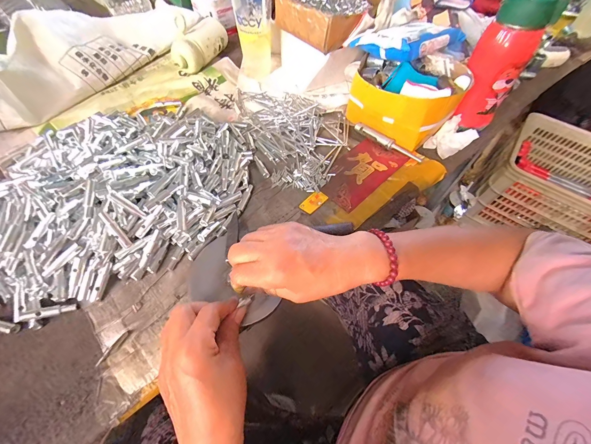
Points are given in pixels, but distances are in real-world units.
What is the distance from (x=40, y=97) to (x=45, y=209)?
0.310 m

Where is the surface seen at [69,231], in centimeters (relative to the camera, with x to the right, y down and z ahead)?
(-28.6, 1.3, 32.5)

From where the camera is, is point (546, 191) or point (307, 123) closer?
point (307, 123)

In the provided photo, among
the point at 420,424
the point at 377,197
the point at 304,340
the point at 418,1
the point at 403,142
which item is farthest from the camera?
the point at 304,340

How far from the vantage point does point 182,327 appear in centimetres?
25.2

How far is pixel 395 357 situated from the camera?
42.8cm

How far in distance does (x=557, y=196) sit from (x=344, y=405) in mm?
936

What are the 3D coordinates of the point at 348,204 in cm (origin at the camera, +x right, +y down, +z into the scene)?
(8.3, -2.8, 40.2)

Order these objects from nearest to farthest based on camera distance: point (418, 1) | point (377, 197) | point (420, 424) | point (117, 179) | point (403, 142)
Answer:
point (420, 424)
point (117, 179)
point (377, 197)
point (403, 142)
point (418, 1)

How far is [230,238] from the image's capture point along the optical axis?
34.7 centimetres

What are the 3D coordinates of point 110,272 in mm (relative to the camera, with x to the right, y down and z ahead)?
(-242, 66, 337)

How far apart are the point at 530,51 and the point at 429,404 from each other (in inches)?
19.77

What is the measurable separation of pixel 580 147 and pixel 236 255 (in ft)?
4.509

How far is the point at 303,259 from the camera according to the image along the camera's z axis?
0.250 meters

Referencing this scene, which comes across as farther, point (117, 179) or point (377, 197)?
point (377, 197)

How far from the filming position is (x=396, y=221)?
77.4cm

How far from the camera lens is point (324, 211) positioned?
39.7 cm

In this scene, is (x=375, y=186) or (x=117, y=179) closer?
(x=117, y=179)

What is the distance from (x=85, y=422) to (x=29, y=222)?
0.861ft

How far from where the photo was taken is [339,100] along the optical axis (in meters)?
0.536

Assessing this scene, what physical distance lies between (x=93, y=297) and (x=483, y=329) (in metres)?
0.779

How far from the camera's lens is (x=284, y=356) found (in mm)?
801

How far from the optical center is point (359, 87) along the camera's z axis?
441 mm
